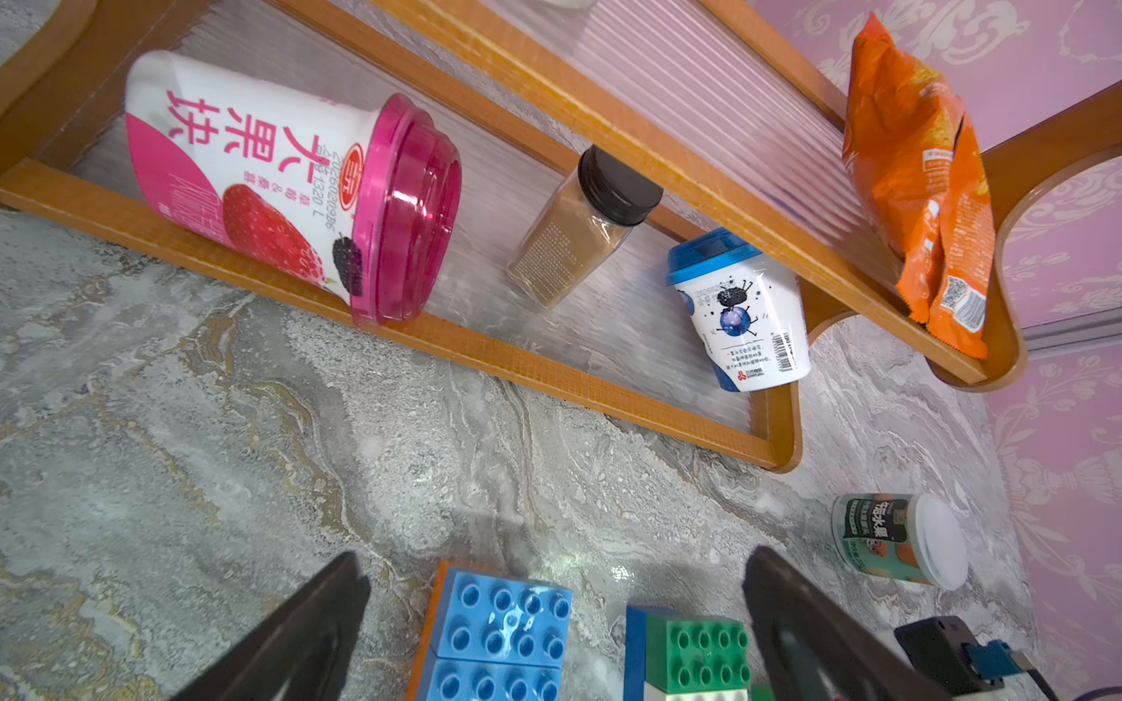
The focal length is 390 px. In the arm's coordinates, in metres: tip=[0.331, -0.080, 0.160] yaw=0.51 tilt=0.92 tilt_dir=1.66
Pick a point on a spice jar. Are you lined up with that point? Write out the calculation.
Spice jar: at (605, 198)
Spot straight below the gripper: (429, 527)
Offset right in the picture ~ 0.042 m
Offset up in the picture ~ 0.139 m
Picture right, in the arm's axes = (cos(yaw), sin(yaw)) = (cos(0.51), sin(0.51)) = (0.873, 0.488)
Picture up, in the arm's axes = (-sin(yaw), cos(yaw)) = (-0.488, 0.873)
Move = offset right * picture right + offset up * picture up = 0.042 * (0.873, 0.488) + 0.139 * (-0.488, 0.873) = (-0.031, 0.142) m
Goal = tip + move = (0.331, -0.080) + (-0.031, 0.142) = (0.300, 0.062) m
Length of the move = sqrt((-0.031)**2 + 0.142**2) = 0.145 m
Lined up (within 0.02 m)? 0.145 >= 0.02, so no
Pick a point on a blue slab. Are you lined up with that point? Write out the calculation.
Blue slab: at (637, 611)
Spot straight below the gripper: (429, 527)
Offset right in the picture ~ 0.132 m
Offset up in the picture ~ -0.050 m
Picture right, in the arm's axes = (cos(yaw), sin(yaw)) = (cos(0.51), sin(0.51)) = (0.873, 0.488)
Picture up, in the arm's axes = (-sin(yaw), cos(yaw)) = (-0.488, 0.873)
Move = offset right * picture right + offset up * picture up = 0.132 * (0.873, 0.488) + (-0.050) * (-0.488, 0.873) = (0.140, 0.021) m
Goal = tip + move = (0.331, -0.080) + (0.140, 0.021) = (0.471, -0.059) m
Length of the move = sqrt(0.140**2 + 0.021**2) = 0.142 m
Lined up (within 0.02 m)? 0.142 >= 0.02, so no
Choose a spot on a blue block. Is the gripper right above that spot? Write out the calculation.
Blue block: at (500, 619)
Spot straight below the gripper: (429, 527)
Offset right in the picture ~ 0.029 m
Offset up in the picture ~ -0.036 m
Picture right, in the arm's axes = (cos(yaw), sin(yaw)) = (cos(0.51), sin(0.51)) = (0.873, 0.488)
Picture up, in the arm's axes = (-sin(yaw), cos(yaw)) = (-0.488, 0.873)
Move = offset right * picture right + offset up * picture up = 0.029 * (0.873, 0.488) + (-0.036) * (-0.488, 0.873) = (0.043, -0.017) m
Goal = tip + move = (0.331, -0.080) + (0.043, -0.017) = (0.374, -0.097) m
Length of the move = sqrt(0.043**2 + (-0.017)**2) = 0.046 m
Lined up (within 0.02 m)? 0.046 >= 0.02, so no
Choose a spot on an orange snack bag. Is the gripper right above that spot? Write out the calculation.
Orange snack bag: at (906, 120)
Spot straight below the gripper: (429, 527)
Offset right in the picture ~ 0.172 m
Offset up in the picture ~ 0.178 m
Picture right, in the arm's axes = (cos(yaw), sin(yaw)) = (cos(0.51), sin(0.51)) = (0.873, 0.488)
Picture up, in the arm's axes = (-sin(yaw), cos(yaw)) = (-0.488, 0.873)
Move = offset right * picture right + offset up * picture up = 0.172 * (0.873, 0.488) + 0.178 * (-0.488, 0.873) = (0.063, 0.239) m
Goal = tip + move = (0.331, -0.080) + (0.063, 0.239) = (0.394, 0.159) m
Length of the move = sqrt(0.063**2 + 0.239**2) = 0.247 m
Lined up (within 0.02 m)? 0.247 >= 0.02, so no
